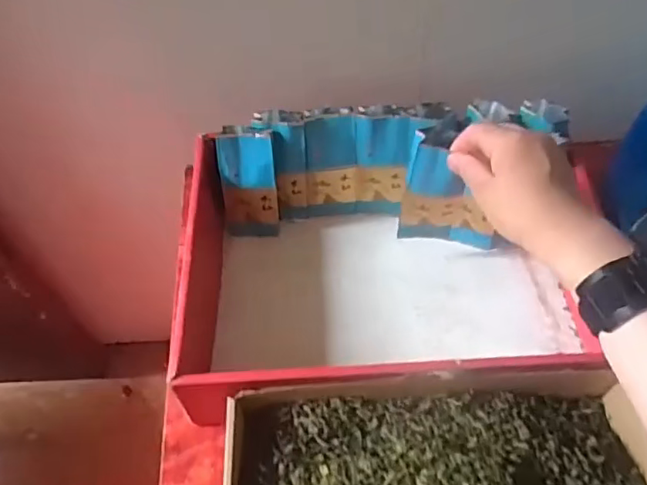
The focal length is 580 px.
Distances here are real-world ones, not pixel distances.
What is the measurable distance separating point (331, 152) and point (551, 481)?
0.37m

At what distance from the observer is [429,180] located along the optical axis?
0.52 m

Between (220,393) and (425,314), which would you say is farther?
(425,314)

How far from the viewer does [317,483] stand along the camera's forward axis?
43.8 centimetres

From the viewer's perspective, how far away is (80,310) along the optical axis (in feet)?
3.69

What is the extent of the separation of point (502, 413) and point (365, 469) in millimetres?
120

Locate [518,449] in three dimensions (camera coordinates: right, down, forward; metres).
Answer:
(0.146, 0.155, 0.429)

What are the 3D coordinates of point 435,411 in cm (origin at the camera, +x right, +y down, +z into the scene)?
(9.1, 13.7, 46.8)

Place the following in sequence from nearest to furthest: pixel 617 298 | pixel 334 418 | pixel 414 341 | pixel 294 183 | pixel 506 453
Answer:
pixel 617 298 < pixel 506 453 < pixel 334 418 < pixel 414 341 < pixel 294 183

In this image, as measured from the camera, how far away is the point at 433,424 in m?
0.45

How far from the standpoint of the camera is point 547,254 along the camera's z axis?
0.40 m

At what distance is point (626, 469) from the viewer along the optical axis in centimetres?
44.5

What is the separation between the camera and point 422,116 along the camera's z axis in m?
0.60

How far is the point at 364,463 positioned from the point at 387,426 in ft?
0.13

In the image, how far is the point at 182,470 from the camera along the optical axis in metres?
0.51

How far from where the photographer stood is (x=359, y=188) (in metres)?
0.65

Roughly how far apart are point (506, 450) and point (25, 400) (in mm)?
1043

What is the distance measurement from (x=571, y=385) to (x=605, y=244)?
151 mm

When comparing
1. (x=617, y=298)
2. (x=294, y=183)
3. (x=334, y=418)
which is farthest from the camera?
(x=294, y=183)

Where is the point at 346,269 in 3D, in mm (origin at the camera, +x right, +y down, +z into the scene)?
(25, 29, 614)

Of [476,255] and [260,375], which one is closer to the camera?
[260,375]

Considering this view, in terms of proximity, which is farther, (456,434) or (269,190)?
(269,190)

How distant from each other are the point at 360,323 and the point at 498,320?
137 mm
